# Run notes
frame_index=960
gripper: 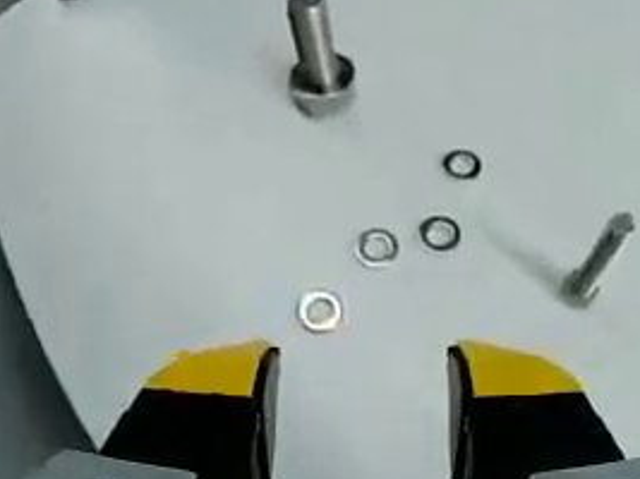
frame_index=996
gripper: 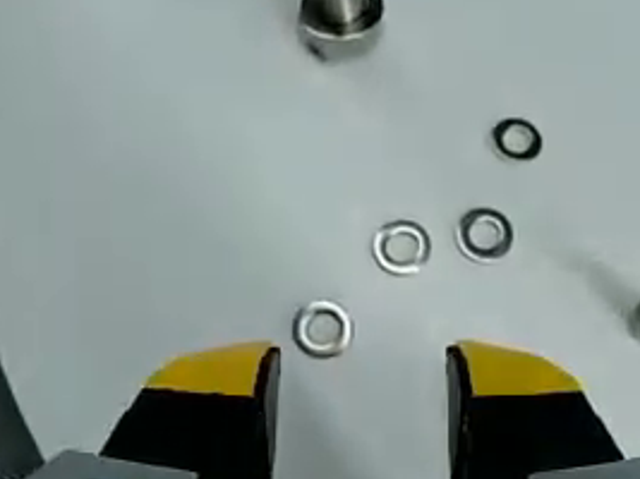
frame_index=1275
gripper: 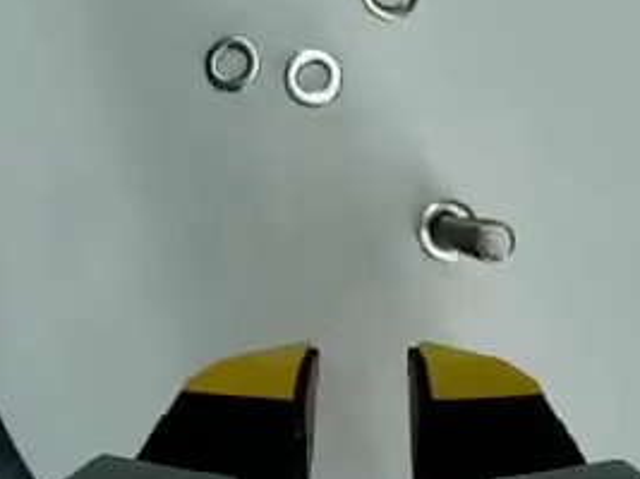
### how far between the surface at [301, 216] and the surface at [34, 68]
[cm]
about 12.2 cm

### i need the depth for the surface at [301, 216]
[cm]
about 16.8 cm

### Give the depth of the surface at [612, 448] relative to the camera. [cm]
about 16.8 cm

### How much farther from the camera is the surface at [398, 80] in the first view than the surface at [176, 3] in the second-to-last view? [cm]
3.9 cm

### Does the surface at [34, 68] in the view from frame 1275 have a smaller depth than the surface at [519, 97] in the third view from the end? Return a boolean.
true

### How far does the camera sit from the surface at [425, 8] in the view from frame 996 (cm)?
about 20.7 cm

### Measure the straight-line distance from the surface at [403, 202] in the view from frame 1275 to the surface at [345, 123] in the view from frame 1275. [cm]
about 3.3 cm

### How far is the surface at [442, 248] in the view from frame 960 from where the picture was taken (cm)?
about 21.8 cm

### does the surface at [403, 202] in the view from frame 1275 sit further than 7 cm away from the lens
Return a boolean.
true

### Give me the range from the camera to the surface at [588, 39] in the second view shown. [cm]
about 18.7 cm

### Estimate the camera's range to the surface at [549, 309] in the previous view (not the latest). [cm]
about 15.4 cm

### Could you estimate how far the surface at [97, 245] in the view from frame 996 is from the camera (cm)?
about 18.9 cm

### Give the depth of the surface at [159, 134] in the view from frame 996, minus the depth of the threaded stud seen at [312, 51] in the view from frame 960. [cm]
-3.4 cm

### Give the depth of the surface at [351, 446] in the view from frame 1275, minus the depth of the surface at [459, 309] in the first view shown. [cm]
-3.2 cm

